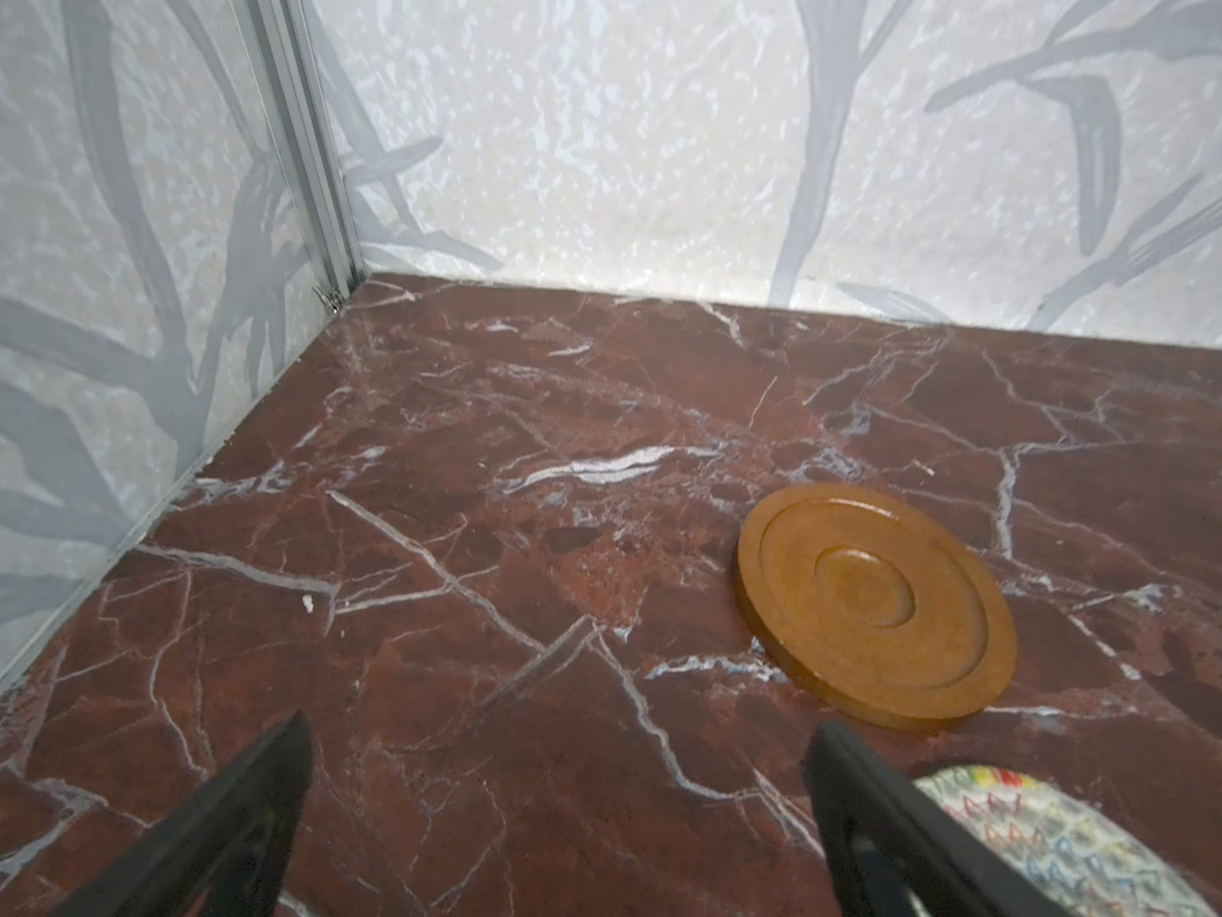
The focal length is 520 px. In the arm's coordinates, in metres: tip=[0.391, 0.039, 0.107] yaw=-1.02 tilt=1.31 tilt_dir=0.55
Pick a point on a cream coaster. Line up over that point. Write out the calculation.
Cream coaster: pixel (1040, 834)
Where the gripper would land: (554, 886)
Error right in the image ≈ 0.156 m
Error up in the image ≈ 0.010 m
Image right, in the arm's axes = (cos(yaw), sin(yaw)) = (cos(-1.02), sin(-1.02)) = (0.523, -0.852)
Image up, in the arm's axes = (-sin(yaw), cos(yaw)) = (0.852, 0.523)
Move = error right * image right + error up * image up = 0.156 * (0.523, -0.852) + 0.010 * (0.852, 0.523) = (0.090, -0.128) m
Target = tip + move = (0.391, 0.039) + (0.090, -0.128) = (0.481, -0.089) m
Length of the move = sqrt(0.090^2 + (-0.128)^2) = 0.156 m
Already lined up (within 0.02 m)? 0.156 >= 0.02, so no
